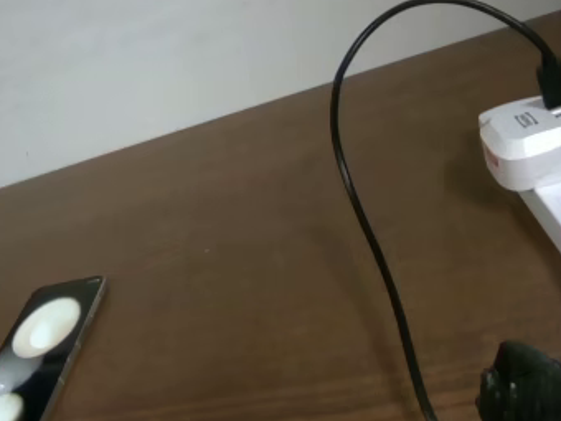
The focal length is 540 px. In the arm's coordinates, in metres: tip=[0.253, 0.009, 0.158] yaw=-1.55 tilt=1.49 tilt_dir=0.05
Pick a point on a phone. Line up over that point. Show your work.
Phone: pixel (42, 345)
Where the gripper would land: below the picture
Gap right in the picture ≈ -0.216 m
Gap up in the picture ≈ 0.210 m
Picture right, in the arm's axes = (cos(yaw), sin(yaw)) = (cos(-1.55), sin(-1.55)) = (0.021, -1.000)
Picture up, in the arm's axes = (-sin(yaw), cos(yaw)) = (1.000, 0.021)
Move = gap right × picture right + gap up × picture up = -0.216 × (0.021, -1.000) + 0.210 × (1.000, 0.021) = (0.205, 0.220) m
Goal = tip + move = (0.253, 0.009) + (0.205, 0.220) = (0.458, 0.229) m
Distance to move = √(0.205² + 0.220²) = 0.301 m
Lined up to begin with (within 0.02 m)? 0.301 ≥ 0.02, so no
